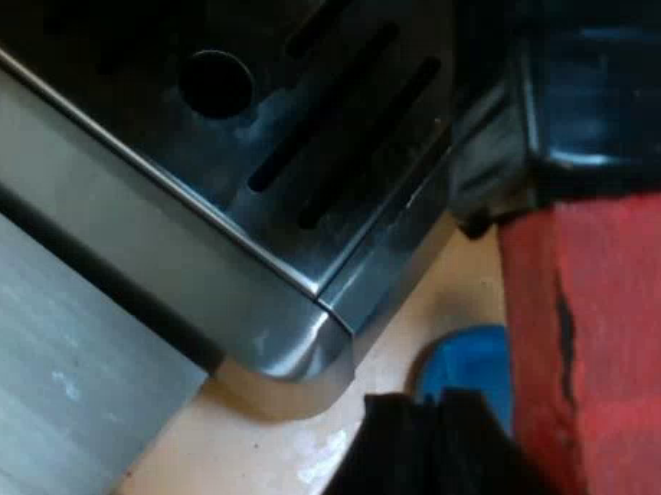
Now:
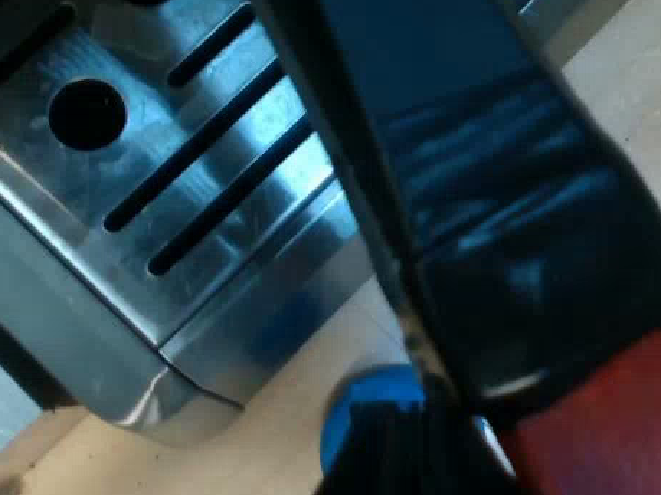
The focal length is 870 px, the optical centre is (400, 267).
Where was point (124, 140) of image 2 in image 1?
[255, 106]
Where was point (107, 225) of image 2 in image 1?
[252, 186]
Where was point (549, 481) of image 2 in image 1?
on the gripper
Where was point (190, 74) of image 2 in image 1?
[305, 43]
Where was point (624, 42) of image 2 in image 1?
hidden
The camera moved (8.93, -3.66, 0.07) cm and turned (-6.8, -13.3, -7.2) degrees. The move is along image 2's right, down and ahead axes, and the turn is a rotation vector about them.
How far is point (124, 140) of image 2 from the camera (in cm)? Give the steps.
Match in image 1: (255, 106)
Lens distortion: small
Corrected for the turn = (255, 106) rotated by (6.8, 13.3, 7.2) degrees = (485, -7)
Disparity in x = 485 − 124 = 361 px
Pixels from centre = 485 − 400 = 85 px
Depth = (focal length × move right − pixels from centre × move ahead) ÷ disparity = (870 × 8.93 − 85 × 0.07) ÷ 361 = (7769.1 − 5.95) ÷ 361 = 7763.15 ÷ 361 = 21.5 cm
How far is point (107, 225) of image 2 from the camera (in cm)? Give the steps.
Match in image 1: (252, 186)
Lens distortion: small
Corrected for the turn = (252, 186) rotated by (6.8, 13.3, 7.2) degrees = (472, 76)
Disparity in x = 472 − 107 = 365 px
Pixels from centre = 472 − 400 = 72 px
Depth = (focal length × move right − pixels from centre × move ahead) ÷ disparity = (870 × 8.93 − 72 × 0.07) ÷ 365 = (7769.1 − 5.04) ÷ 365 = 7764.06 ÷ 365 = 21.3 cm
